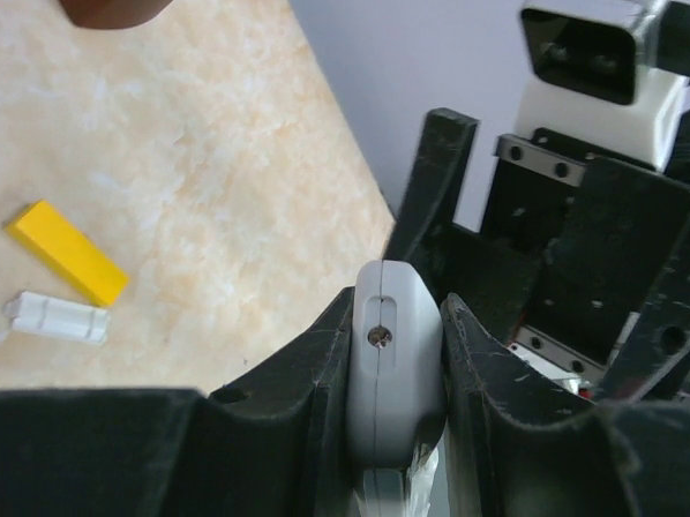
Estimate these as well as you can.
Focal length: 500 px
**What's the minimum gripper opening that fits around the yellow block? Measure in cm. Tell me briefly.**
2.7 centimetres wide.

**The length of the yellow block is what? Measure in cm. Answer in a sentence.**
I make the yellow block about 7.5 centimetres.

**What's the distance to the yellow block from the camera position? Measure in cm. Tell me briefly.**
Roughly 30.2 centimetres.

